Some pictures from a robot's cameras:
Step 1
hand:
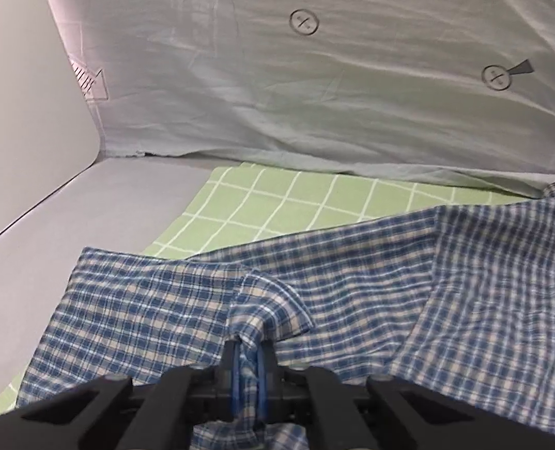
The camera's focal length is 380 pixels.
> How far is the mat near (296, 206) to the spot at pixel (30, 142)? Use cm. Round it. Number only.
40
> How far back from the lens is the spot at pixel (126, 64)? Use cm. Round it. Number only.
52
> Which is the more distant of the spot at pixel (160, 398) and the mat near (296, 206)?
mat near (296, 206)
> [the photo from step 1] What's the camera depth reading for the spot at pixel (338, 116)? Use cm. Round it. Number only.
40
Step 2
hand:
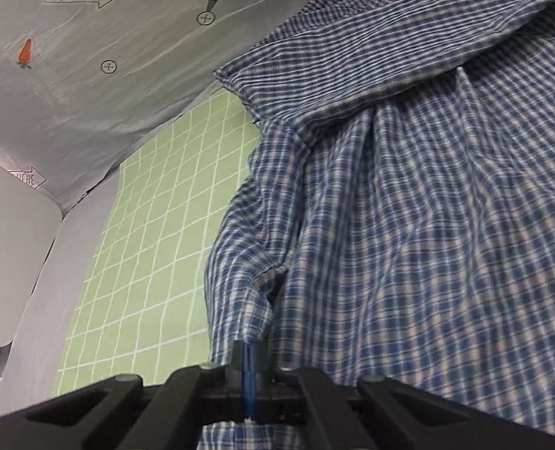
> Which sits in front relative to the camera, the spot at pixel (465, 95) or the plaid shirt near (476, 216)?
plaid shirt near (476, 216)
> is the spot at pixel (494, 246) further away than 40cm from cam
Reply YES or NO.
NO
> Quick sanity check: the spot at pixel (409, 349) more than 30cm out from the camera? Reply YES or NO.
NO
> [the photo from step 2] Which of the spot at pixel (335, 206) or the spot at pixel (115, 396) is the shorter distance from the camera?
spot at pixel (115, 396)
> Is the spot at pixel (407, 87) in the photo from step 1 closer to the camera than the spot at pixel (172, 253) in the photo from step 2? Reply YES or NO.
YES
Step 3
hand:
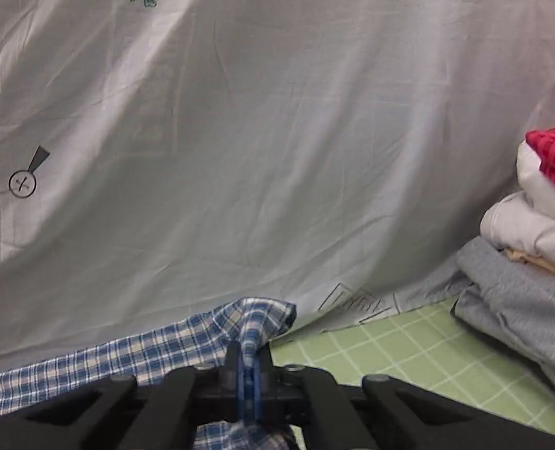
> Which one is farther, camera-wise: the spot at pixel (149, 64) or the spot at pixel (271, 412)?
spot at pixel (149, 64)
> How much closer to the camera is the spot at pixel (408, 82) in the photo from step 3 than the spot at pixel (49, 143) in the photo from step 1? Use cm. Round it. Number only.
16
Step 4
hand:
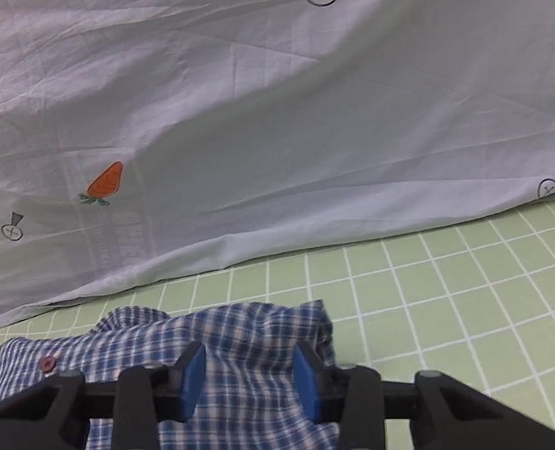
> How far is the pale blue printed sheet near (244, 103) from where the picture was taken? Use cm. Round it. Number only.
33
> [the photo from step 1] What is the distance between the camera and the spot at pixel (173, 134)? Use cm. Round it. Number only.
55
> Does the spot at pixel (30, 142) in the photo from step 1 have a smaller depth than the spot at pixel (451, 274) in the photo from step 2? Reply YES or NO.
NO
